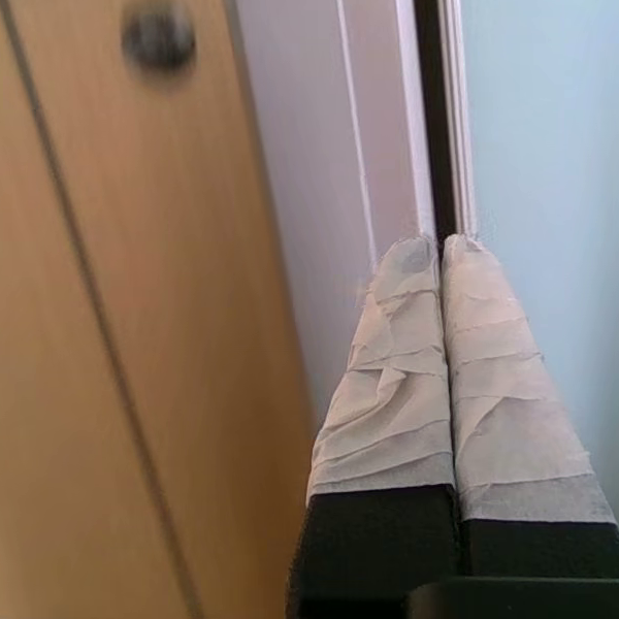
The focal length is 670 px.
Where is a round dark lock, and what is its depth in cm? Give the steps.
Location: (157, 23)
Endpoints: (123, 36), (194, 36)
Size in the image = 194 - 123 = 71 px
Real size ≈ 5.8 cm
Depth = focal length × real size / size in the image = 670 × 5.8 / 71 = 54.7 cm
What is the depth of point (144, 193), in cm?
57.2
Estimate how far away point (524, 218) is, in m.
0.710
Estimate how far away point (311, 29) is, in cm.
62.0
